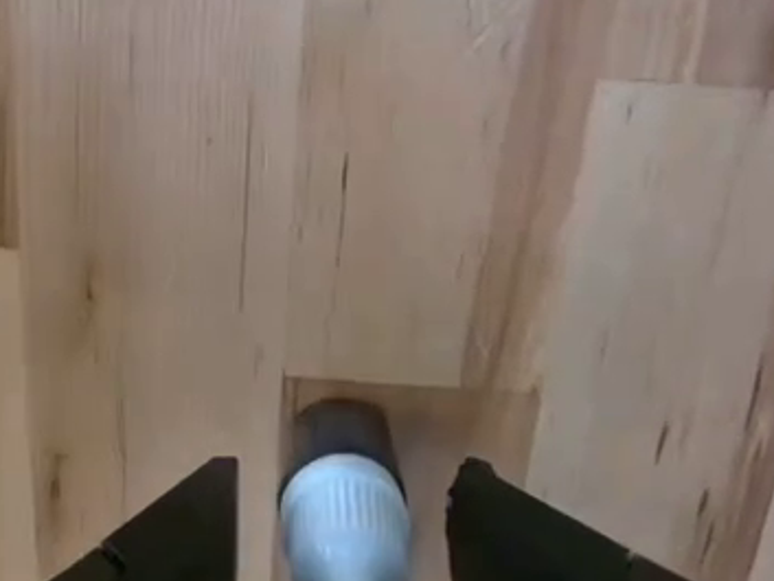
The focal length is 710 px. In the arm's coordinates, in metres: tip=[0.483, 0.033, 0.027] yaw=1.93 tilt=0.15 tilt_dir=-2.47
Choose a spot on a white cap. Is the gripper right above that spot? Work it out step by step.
White cap: at (345, 522)
Where the gripper would land: (356, 498)
Gap right in the image ≈ -0.002 m
Gap up in the image ≈ 0.005 m (as if seen from straight overhead; perspective puts the point's pixel below the landing spot)
Image right, in the arm's axes = (cos(yaw), sin(yaw)) = (cos(1.93), sin(1.93)) = (-0.352, 0.936)
Image up, in the arm's axes = (-sin(yaw), cos(yaw)) = (-0.936, -0.352)
Move = gap right * image right + gap up * image up = -0.002 * (-0.352, 0.936) + 0.005 * (-0.936, -0.352) = (-0.004, -0.004) m
New position = tip + move = (0.483, 0.033) + (-0.004, -0.004) = (0.479, 0.029) m
Length of the move = sqrt((-0.004)^2 + (-0.004)^2) = 0.006 m
Lined up (within 0.02 m)? 0.006 < 0.02, so yes
